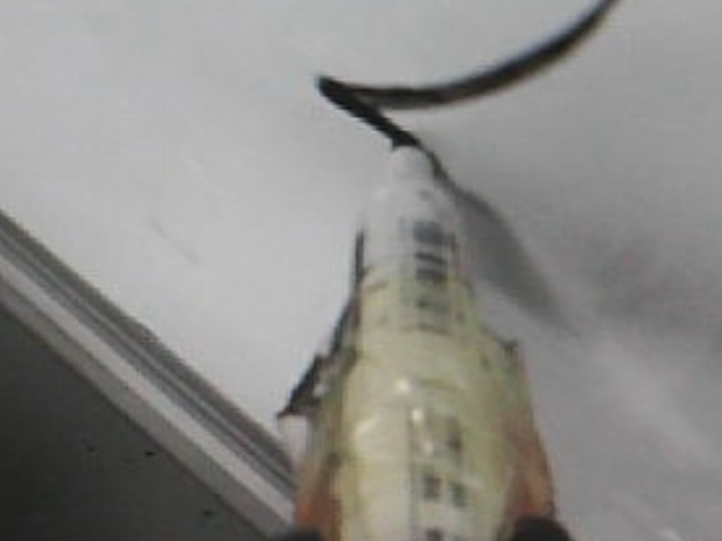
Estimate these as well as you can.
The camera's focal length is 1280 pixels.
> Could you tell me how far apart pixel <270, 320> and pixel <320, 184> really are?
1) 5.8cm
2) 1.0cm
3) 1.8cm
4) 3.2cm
4
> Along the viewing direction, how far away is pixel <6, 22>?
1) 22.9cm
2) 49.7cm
1
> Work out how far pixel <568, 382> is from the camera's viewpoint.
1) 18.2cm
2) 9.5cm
1
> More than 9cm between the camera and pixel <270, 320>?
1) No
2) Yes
2
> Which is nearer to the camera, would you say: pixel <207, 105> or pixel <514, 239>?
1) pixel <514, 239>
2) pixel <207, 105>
1
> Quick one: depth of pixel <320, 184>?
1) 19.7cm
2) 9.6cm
1
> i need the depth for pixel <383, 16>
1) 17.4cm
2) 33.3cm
1
